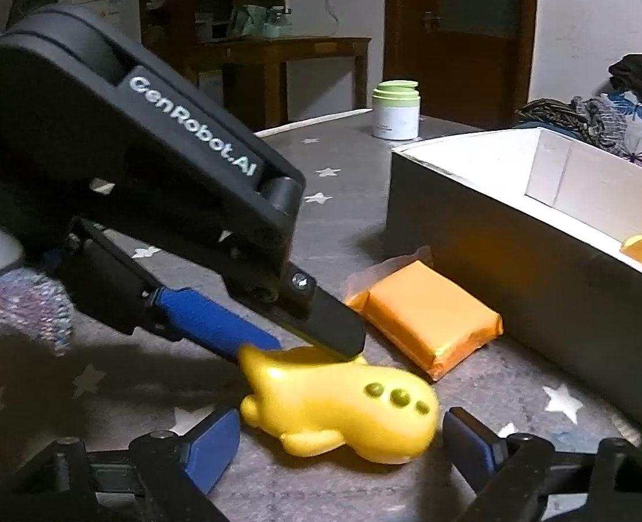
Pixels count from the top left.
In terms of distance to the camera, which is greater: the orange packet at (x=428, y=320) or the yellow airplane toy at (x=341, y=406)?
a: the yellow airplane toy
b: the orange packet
b: the orange packet
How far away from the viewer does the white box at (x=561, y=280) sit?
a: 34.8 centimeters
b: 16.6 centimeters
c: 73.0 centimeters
b: 16.6 centimeters
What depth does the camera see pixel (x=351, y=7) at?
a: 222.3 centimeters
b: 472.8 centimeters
a: 222.3 centimeters
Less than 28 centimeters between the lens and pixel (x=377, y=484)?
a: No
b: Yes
b: Yes
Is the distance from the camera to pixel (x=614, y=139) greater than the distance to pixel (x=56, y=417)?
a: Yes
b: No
a: Yes
